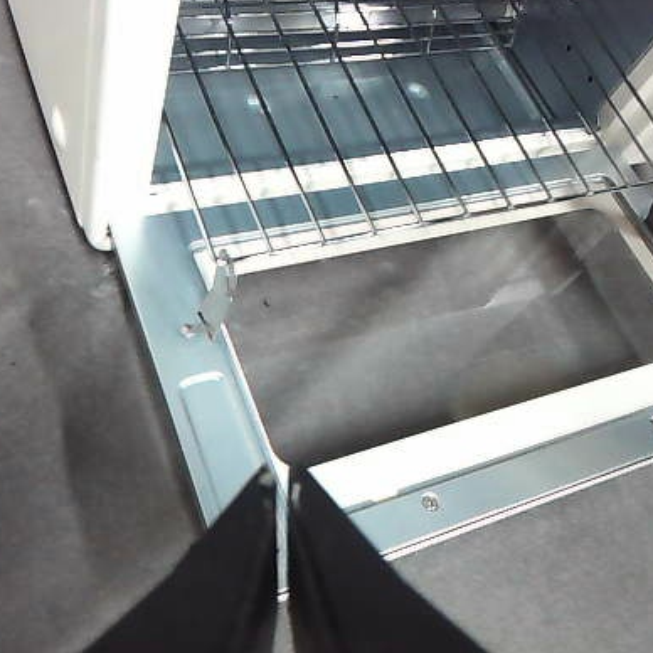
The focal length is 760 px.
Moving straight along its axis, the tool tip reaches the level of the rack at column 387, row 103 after 35.3 centimeters.
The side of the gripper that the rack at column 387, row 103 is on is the right.
